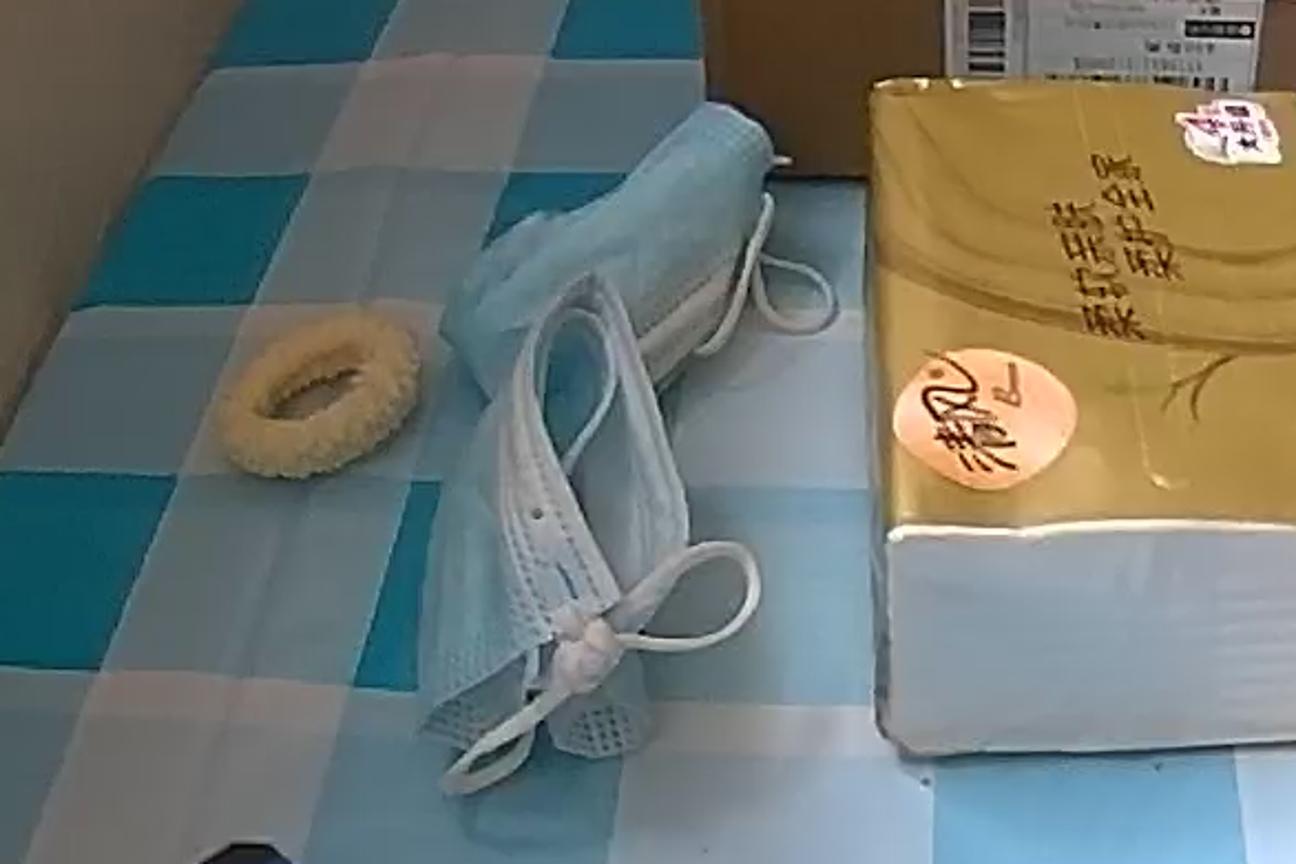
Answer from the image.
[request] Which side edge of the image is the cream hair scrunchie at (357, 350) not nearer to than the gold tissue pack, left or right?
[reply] right
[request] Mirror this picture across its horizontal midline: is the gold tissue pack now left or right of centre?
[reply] right
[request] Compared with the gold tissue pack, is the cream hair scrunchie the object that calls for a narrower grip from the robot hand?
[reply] yes
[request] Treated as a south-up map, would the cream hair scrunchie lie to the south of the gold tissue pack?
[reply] yes
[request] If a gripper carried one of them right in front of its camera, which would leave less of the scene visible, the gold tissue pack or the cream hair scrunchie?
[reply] the gold tissue pack
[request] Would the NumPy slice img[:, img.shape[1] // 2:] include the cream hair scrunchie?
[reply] no
